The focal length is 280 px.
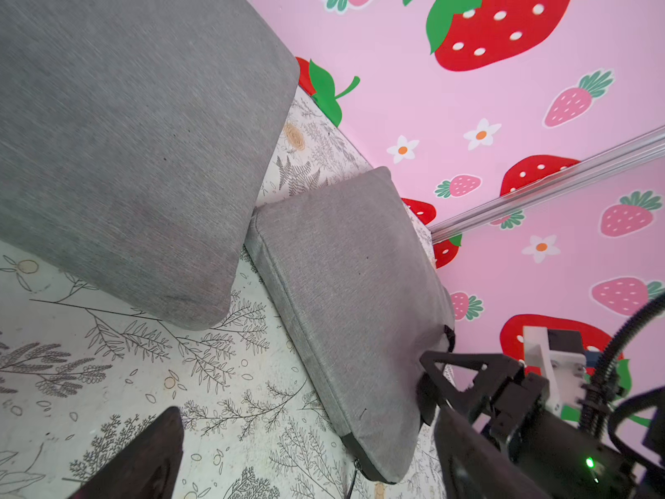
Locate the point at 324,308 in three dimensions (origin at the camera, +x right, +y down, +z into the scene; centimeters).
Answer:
(-1.0, 5.7, 28.2)

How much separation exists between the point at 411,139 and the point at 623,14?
0.313 metres

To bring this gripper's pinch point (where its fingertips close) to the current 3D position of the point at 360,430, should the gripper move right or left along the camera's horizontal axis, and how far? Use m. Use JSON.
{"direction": "right", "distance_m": 0.033}

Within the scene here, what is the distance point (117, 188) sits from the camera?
0.166 m

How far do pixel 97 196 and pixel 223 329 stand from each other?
12.6 cm

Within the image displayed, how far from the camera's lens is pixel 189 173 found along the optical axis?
0.207m

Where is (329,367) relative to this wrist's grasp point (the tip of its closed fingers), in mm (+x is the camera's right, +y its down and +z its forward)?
(3, 53, 171)

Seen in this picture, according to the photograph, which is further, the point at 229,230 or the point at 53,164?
the point at 229,230

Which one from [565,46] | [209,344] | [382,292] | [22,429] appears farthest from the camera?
[565,46]

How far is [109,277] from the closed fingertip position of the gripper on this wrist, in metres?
0.148

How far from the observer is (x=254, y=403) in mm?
228

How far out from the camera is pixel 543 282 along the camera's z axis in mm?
590

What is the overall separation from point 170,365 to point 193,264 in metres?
0.069

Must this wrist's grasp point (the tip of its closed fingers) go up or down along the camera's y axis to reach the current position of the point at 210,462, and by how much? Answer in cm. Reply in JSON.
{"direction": "down", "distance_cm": 8.9}

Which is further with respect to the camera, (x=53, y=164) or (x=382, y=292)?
(x=382, y=292)

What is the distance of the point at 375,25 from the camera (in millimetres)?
433

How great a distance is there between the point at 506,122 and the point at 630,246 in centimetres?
29.5

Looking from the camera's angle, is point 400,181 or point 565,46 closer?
point 565,46

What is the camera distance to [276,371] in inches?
10.00

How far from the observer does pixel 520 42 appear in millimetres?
460

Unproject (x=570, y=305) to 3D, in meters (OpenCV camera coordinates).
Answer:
(0.439, 0.097, 0.547)

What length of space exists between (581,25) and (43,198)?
66.6 cm

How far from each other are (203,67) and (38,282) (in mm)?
208

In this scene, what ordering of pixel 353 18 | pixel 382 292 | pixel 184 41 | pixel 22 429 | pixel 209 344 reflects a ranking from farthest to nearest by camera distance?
1. pixel 353 18
2. pixel 382 292
3. pixel 184 41
4. pixel 209 344
5. pixel 22 429

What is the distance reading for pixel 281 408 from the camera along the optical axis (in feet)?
0.805

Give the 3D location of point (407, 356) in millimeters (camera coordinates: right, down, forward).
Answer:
(97, 132, 371)

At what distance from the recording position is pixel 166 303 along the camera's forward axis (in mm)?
176
